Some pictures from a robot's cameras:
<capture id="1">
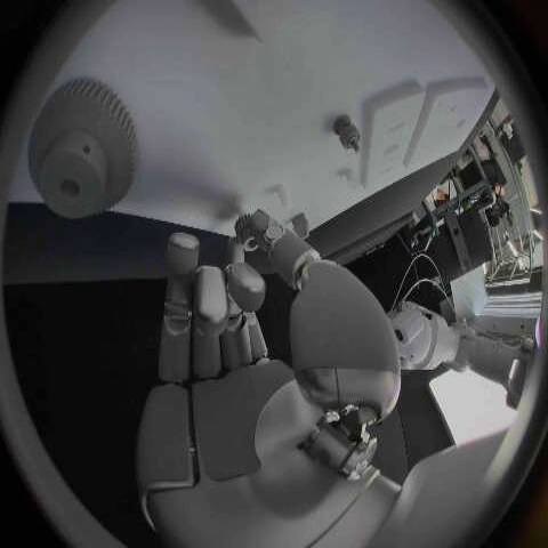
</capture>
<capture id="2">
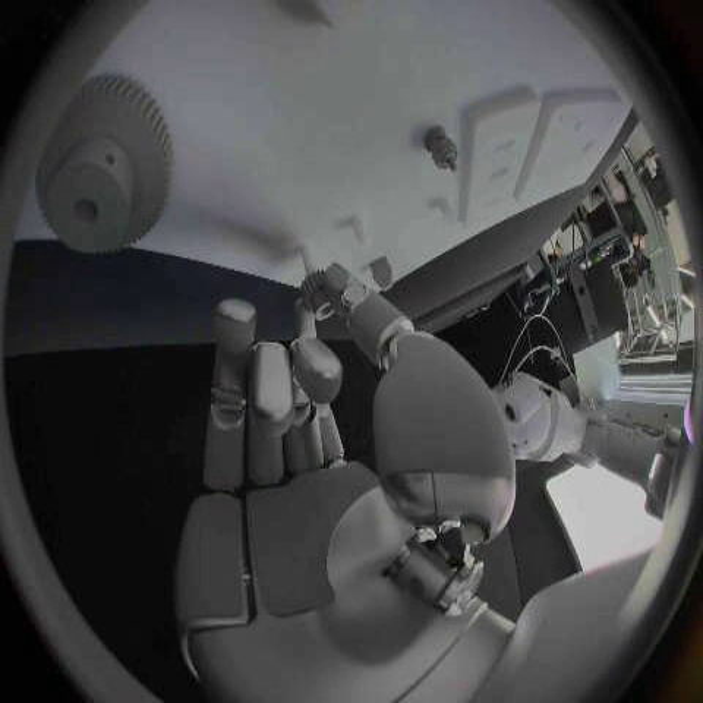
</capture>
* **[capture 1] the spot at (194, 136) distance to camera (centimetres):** 6
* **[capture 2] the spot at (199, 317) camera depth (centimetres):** 15
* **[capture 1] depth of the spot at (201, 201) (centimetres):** 11
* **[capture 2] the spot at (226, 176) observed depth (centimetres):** 6
